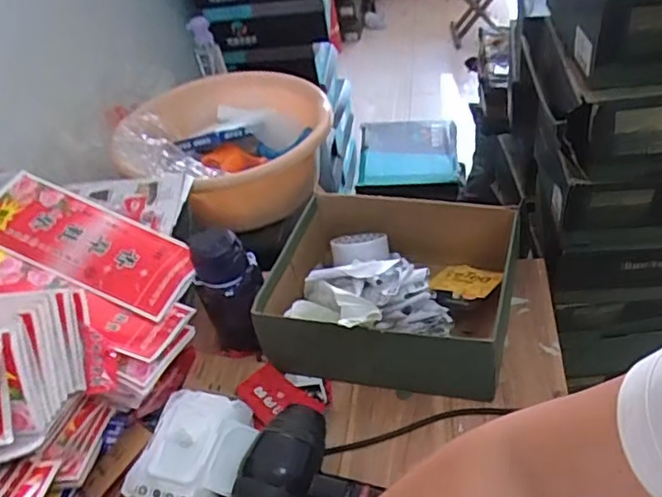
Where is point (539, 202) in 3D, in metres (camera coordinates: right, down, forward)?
(0.400, -0.089, 1.123)

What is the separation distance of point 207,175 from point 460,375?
2.039 ft

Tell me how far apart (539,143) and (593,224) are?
0.671 feet

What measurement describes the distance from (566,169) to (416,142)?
109.5cm

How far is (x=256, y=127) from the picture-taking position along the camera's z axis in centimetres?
142.7

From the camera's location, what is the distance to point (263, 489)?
2.221 ft

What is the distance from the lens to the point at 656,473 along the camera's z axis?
271mm

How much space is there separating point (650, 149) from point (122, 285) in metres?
0.740

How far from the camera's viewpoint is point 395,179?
1805 millimetres

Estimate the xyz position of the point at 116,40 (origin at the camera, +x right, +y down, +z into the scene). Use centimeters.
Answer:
(-50.2, -49.6, 161.2)

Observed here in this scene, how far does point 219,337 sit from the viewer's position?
907mm

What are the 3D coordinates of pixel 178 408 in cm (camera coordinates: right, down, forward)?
(-18.1, 19.8, 77.2)

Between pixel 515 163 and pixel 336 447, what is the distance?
88.5cm

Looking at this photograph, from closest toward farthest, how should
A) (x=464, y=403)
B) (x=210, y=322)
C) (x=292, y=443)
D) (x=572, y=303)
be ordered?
1. (x=292, y=443)
2. (x=464, y=403)
3. (x=210, y=322)
4. (x=572, y=303)

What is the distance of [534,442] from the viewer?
0.360 meters

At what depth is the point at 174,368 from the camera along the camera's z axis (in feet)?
2.894

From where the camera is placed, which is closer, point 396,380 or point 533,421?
point 533,421

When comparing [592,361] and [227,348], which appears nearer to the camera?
[227,348]

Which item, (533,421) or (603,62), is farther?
(603,62)

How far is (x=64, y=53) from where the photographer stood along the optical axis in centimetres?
167.2

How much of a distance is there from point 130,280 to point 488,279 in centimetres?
49.5

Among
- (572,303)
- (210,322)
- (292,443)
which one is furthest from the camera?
(572,303)

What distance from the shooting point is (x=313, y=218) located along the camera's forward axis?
959 mm
